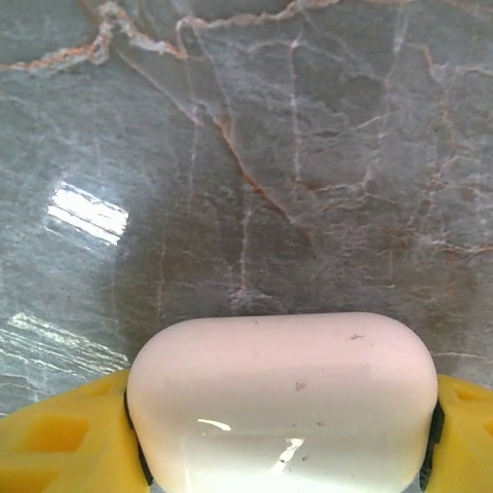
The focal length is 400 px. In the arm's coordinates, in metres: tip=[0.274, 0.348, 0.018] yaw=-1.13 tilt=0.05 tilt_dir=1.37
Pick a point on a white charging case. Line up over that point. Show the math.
White charging case: pixel (281, 390)
Where the gripper would land: (291, 394)
Gap right in the picture ≈ -0.001 m
Gap up in the picture ≈ 0.019 m
Picture right, in the arm's axes = (cos(yaw), sin(yaw)) = (cos(-1.13), sin(-1.13)) = (0.427, -0.904)
Picture up, in the arm's axes = (-sin(yaw), cos(yaw)) = (0.904, 0.427)
Move = gap right × picture right + gap up × picture up = -0.001 × (0.427, -0.904) + 0.019 × (0.904, 0.427) = (0.017, 0.009) m
Target = tip + move = (0.274, 0.348) + (0.017, 0.009) = (0.291, 0.357) m
Length of the move = √(0.017² + 0.009²) = 0.019 m
Lined up before moving (within 0.02 m)? 0.019 < 0.02, so yes
